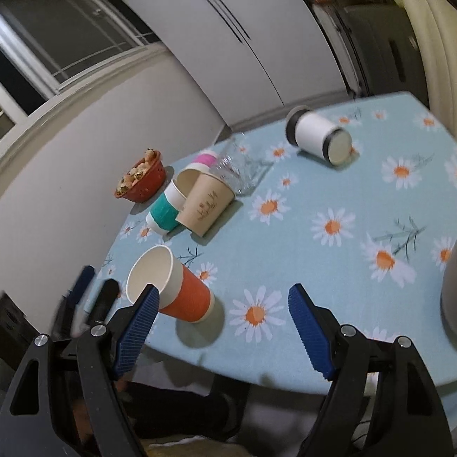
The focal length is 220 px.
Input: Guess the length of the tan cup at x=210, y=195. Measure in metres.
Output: Along its longest axis, the tan cup at x=210, y=195 measures 0.088 metres.
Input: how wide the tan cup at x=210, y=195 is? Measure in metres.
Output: The physical width of the tan cup at x=210, y=195 comes out to 0.057 metres.
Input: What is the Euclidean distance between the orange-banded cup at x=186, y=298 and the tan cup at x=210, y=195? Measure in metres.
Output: The actual distance between the orange-banded cup at x=186, y=298 and the tan cup at x=210, y=195 is close to 0.161 metres.
